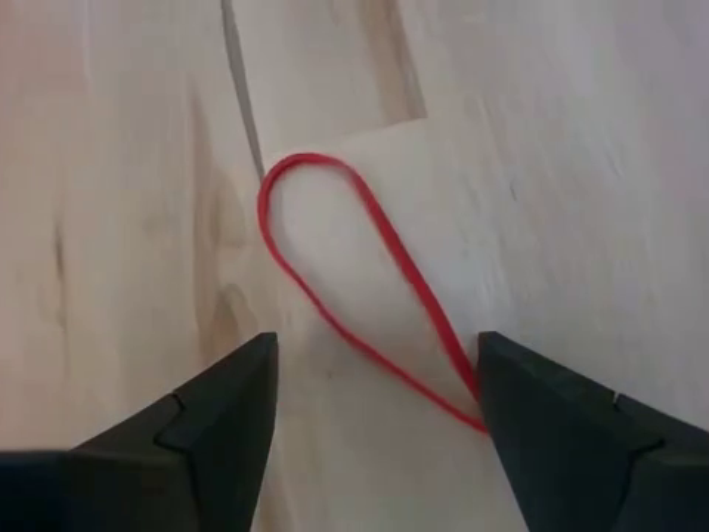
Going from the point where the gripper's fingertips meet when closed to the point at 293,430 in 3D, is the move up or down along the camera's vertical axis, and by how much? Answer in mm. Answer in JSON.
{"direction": "down", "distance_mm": 21}

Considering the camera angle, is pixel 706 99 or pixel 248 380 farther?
pixel 706 99

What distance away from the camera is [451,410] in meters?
0.116

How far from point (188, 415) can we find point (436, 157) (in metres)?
0.084

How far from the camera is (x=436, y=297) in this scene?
11.8 centimetres

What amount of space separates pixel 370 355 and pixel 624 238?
6.7 centimetres

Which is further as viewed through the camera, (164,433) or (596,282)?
(596,282)

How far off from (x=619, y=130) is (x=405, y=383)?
80 millimetres

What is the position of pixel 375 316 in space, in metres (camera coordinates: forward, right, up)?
(0.118, 0.005, -0.013)

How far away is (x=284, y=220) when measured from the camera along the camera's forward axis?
121 mm

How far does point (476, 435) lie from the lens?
0.115m

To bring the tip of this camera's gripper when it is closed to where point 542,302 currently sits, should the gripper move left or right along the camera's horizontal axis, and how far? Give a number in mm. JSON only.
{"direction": "right", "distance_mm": 39}

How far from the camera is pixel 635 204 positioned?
0.116m

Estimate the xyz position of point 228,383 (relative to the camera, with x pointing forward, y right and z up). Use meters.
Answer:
(0.078, -0.021, -0.019)

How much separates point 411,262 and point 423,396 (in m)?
0.033

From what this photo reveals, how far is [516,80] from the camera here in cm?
12.0

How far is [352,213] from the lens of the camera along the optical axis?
0.120 m

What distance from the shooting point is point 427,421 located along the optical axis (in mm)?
116

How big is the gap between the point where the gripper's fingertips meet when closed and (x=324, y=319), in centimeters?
1.7

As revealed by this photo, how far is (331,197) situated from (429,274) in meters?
0.031

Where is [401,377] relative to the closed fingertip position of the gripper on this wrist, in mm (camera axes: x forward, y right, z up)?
(7, 6, -7)

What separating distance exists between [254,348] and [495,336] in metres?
0.051

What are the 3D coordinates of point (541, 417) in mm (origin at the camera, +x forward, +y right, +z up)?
(79, 31, -25)

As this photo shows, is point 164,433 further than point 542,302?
No

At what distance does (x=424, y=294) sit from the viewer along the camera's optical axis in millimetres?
118
